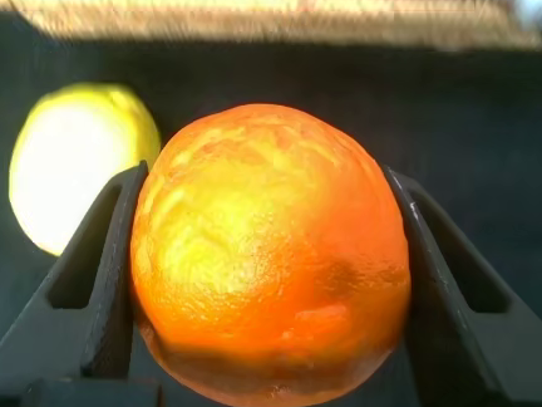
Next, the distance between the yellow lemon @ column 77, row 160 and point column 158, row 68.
6.9 centimeters
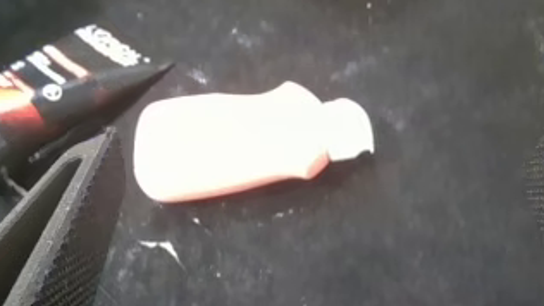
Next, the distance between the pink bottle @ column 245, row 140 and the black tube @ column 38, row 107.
12.3 centimeters
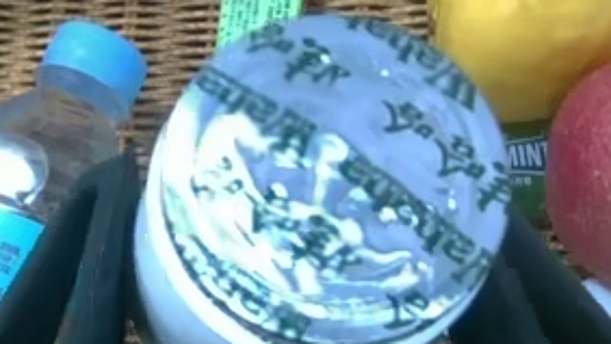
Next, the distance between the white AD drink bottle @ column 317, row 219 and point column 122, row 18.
20.8 centimeters
